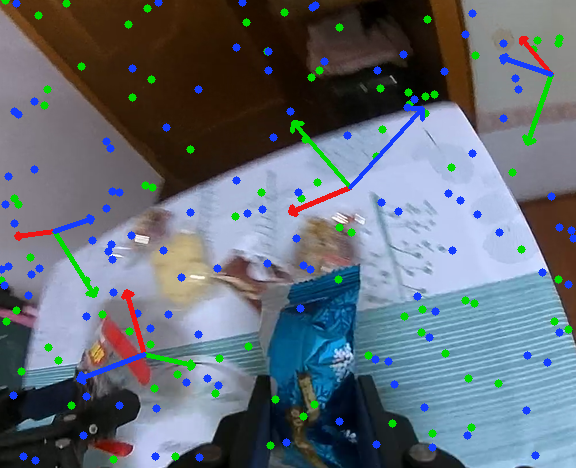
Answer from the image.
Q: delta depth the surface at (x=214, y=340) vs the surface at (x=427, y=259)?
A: 1.6 inches
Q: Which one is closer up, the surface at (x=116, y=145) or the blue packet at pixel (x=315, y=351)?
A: The blue packet at pixel (x=315, y=351)
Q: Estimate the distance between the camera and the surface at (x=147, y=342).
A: 12.6 inches
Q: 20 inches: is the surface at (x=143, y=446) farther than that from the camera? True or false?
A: False
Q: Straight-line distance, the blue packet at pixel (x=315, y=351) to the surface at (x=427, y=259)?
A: 6.4 inches
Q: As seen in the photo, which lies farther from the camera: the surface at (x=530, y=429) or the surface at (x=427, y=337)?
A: The surface at (x=427, y=337)
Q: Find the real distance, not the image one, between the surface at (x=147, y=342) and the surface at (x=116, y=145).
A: 54.2 inches
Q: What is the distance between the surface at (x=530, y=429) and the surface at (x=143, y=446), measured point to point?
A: 12.1 inches
